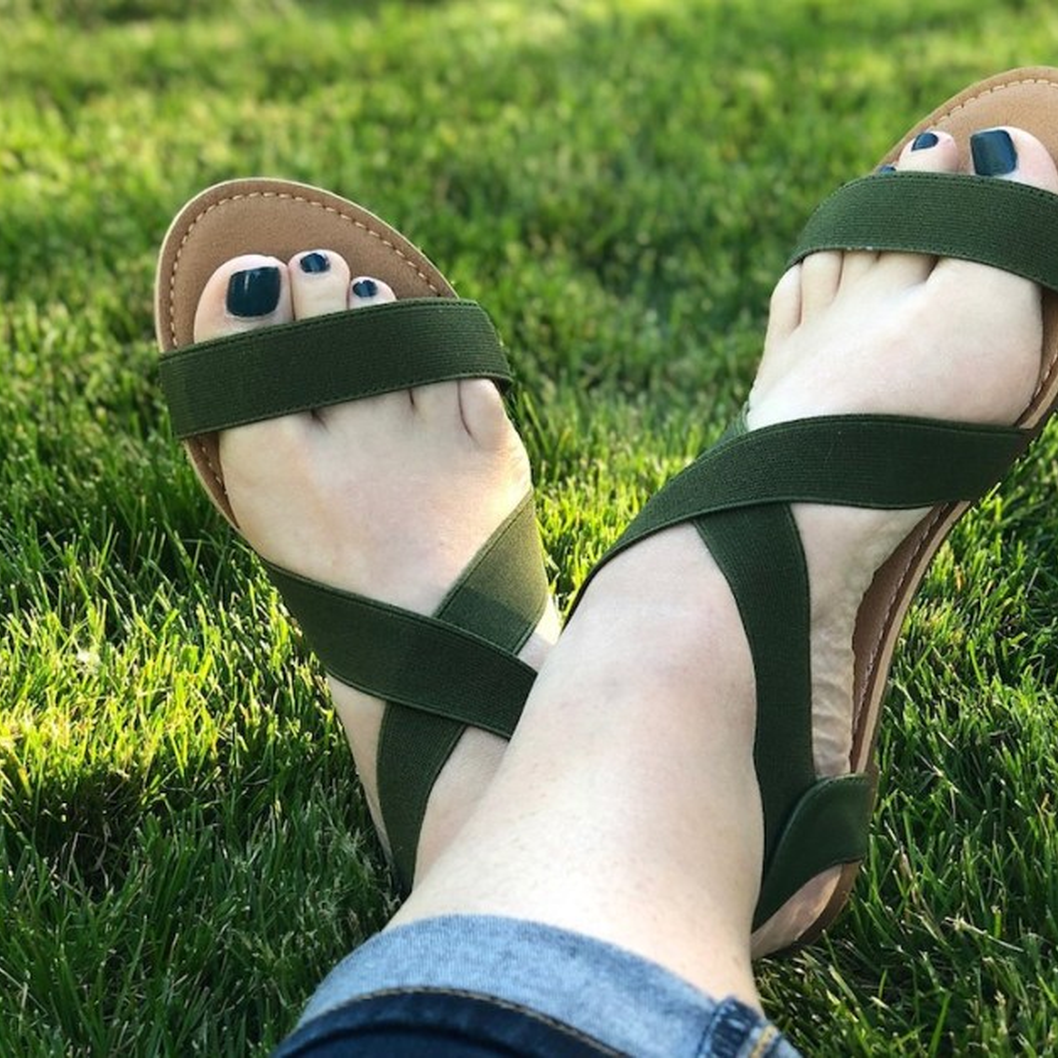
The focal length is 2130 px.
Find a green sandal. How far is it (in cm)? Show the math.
Position in the image: (890, 464)
Edges: (758, 947), (1041, 70)
Size in the image = √((1041 − 758)² + (947 − 70)²) = 922 px
Actual size ≈ 23.5 cm
Distance from the camera = focal length × actual size / size in the image = 2130 × 23.5 / 922 = 54.3 cm
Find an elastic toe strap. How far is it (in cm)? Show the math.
Position in the image: (328, 363)
Edges: (166, 392), (493, 333)
Size in the image = √((493 − 166)² + (392 − 333)²) = 332 px
Actual size ≈ 9.2 cm
Distance from the camera = focal length × actual size / size in the image = 2130 × 9.2 / 332 = 59.0 cm
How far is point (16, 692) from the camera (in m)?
0.54
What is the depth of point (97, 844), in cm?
51.4
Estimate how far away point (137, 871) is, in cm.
49.7
